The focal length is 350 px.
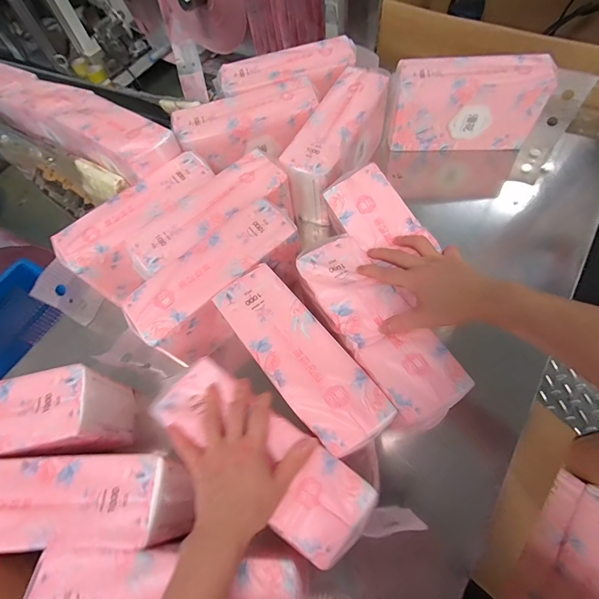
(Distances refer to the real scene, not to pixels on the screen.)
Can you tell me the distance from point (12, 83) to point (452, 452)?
1.183 metres

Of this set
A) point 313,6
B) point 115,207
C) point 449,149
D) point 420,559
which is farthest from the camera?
point 313,6

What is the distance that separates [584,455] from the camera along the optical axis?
1.939 ft

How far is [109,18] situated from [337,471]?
2.797 m

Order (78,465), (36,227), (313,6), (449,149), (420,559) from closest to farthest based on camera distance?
1. (78,465)
2. (420,559)
3. (449,149)
4. (313,6)
5. (36,227)

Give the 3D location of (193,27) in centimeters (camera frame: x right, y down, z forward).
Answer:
(-50.8, -129.8, 169.6)

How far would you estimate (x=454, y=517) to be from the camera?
54.4cm

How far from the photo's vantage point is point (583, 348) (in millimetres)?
312

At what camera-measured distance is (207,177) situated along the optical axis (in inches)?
22.37

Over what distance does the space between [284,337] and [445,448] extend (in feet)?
1.228

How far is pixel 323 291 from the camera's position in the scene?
17.79 inches

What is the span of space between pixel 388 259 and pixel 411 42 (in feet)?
2.116

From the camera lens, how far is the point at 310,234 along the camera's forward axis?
0.676 metres

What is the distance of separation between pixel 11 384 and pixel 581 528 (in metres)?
0.866

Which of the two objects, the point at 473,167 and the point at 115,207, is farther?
the point at 473,167

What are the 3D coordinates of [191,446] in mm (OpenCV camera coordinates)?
(-116, 157, 381)

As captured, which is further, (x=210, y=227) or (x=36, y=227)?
(x=36, y=227)

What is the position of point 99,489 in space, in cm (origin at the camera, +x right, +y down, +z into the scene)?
(-21.2, 20.2, 37.7)

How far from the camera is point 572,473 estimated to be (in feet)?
2.010

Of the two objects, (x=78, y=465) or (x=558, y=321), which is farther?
(x=78, y=465)

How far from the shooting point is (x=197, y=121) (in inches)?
24.18

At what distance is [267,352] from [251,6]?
5.248 ft

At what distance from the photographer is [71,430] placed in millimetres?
410
